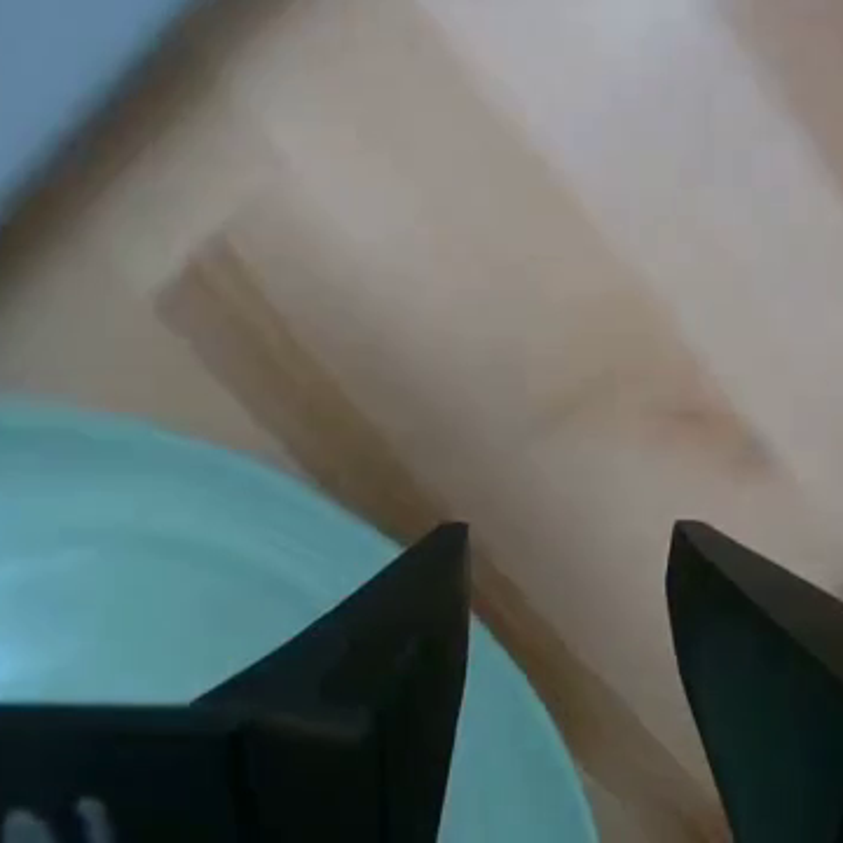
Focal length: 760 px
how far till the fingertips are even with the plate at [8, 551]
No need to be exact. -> 0.07 m.
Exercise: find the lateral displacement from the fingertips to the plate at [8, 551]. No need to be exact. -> 0.14 m to the left.
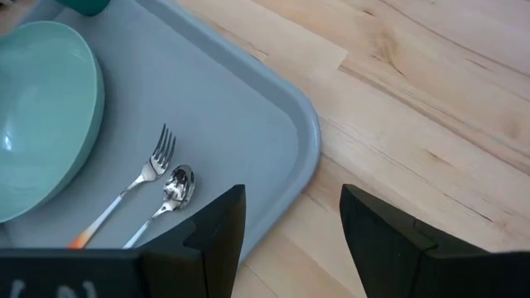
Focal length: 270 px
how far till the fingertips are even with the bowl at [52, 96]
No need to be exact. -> 0.28 m.
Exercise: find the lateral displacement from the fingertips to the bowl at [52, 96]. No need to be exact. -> 0.32 m to the left.
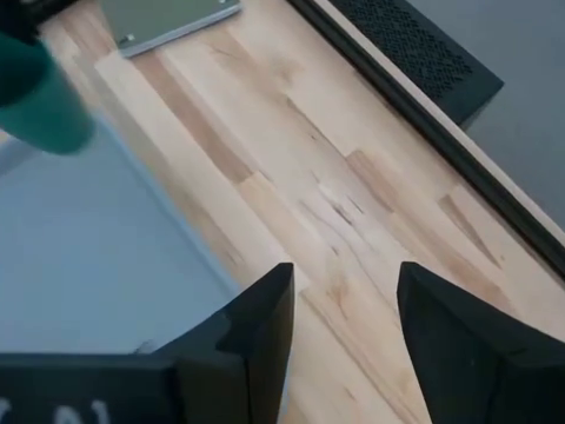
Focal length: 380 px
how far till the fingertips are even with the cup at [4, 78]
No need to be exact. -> 0.26 m.
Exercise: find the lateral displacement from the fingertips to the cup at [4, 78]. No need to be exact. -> 0.28 m to the left.
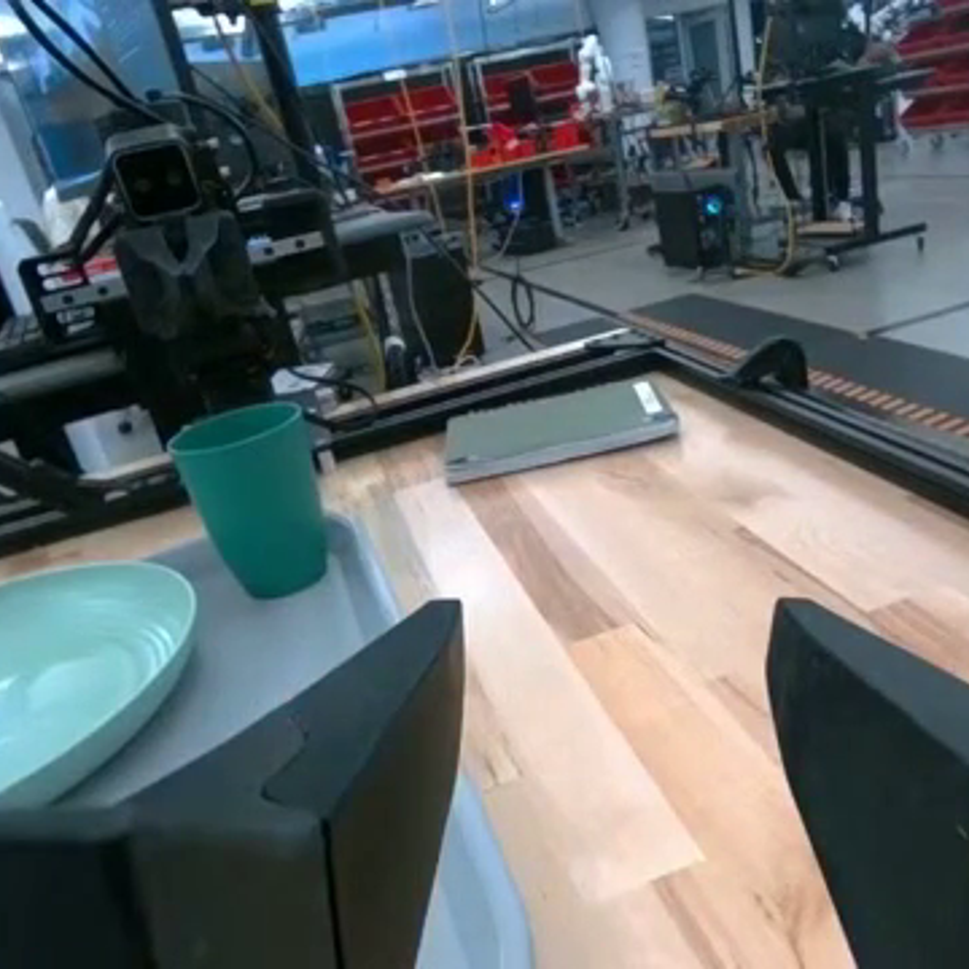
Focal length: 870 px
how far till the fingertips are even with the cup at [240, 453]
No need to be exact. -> 0.37 m.
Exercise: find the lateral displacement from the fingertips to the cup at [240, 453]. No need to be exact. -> 0.18 m to the left.
